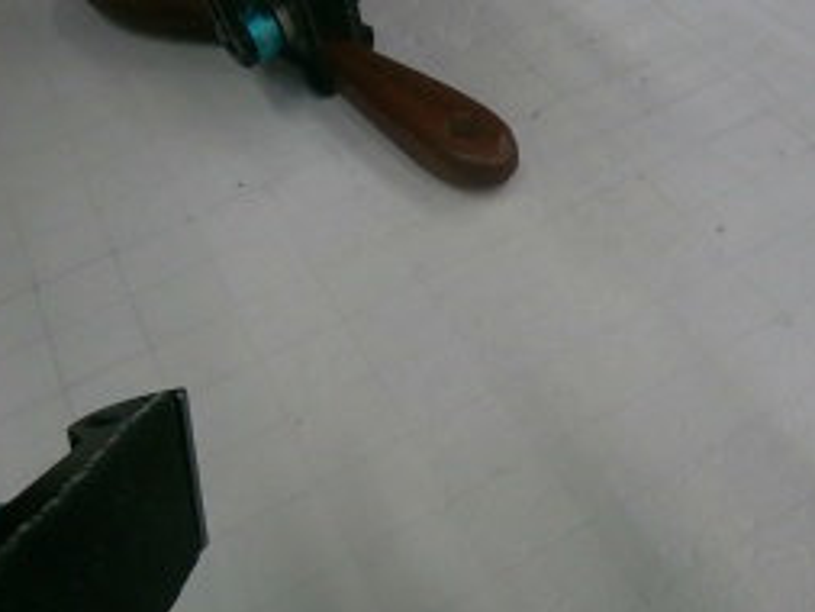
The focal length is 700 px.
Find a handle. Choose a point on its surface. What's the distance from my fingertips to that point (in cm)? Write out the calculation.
Where the fingertips would meet: pixel (511, 426), depth ≈ 11.2 cm
Handle: pixel (436, 120), depth ≈ 20.0 cm
Forward = object depth - fingertip depth = 20.0 - 11.2 = 8.8 cm
Right of the fingertips ≈ -1.5 cm
Down from the fingertips ≈ -8.2 cm
Total distance = √(forward² + right² + down²) = √(8.8² + (-1.5)² + (-8.2)²) = 12.1 cm
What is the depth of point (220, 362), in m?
0.179
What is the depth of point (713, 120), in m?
0.208
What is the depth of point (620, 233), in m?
0.190
